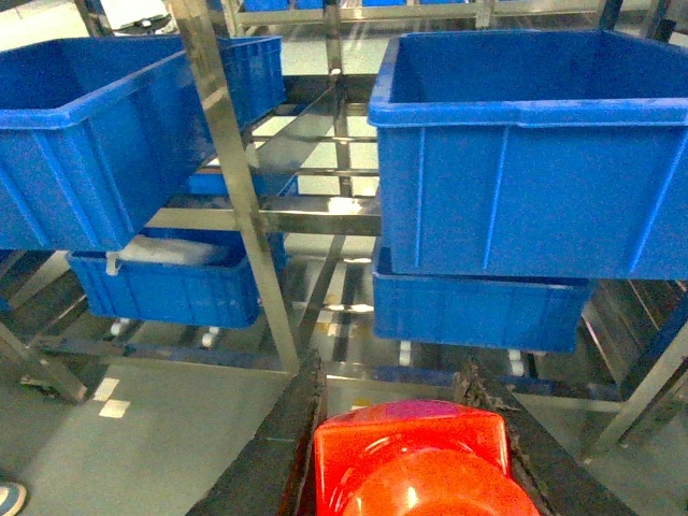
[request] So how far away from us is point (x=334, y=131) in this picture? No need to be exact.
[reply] 1.09 m.
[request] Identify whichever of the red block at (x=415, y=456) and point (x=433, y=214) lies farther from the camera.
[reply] Point (x=433, y=214).
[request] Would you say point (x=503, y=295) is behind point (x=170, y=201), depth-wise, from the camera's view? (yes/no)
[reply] Yes.
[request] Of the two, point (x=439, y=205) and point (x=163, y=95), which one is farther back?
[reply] Point (x=163, y=95).
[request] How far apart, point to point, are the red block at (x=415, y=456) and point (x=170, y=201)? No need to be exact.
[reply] 0.64 m.
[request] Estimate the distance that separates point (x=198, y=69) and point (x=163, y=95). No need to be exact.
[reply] 0.15 m.
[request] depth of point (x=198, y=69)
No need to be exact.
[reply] 0.47 m.
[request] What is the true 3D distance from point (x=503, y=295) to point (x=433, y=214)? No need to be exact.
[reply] 0.50 m.
